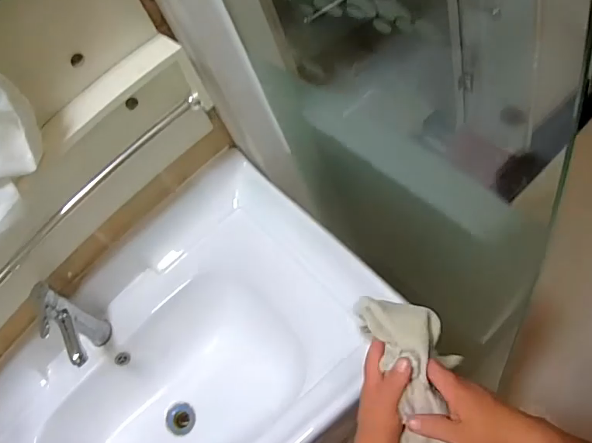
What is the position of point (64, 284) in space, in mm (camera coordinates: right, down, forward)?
(-417, 102, 774)

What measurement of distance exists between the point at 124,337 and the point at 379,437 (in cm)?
55.9

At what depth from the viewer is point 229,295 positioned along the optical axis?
819 mm

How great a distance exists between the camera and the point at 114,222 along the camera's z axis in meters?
0.814

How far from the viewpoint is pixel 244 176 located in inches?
33.22

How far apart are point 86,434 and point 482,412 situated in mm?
728

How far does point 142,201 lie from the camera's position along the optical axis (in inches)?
32.24

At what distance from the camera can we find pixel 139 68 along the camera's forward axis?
58.4cm

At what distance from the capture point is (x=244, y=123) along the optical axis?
2.574 feet

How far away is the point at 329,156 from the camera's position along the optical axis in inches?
35.33

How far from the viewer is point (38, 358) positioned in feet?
2.613

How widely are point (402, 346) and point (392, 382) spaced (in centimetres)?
3.9

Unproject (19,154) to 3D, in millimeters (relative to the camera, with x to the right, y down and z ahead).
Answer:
(-340, -92, 512)

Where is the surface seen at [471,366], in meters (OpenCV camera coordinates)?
(0.414, 0.338, 1.030)

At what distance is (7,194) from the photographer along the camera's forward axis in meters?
0.522
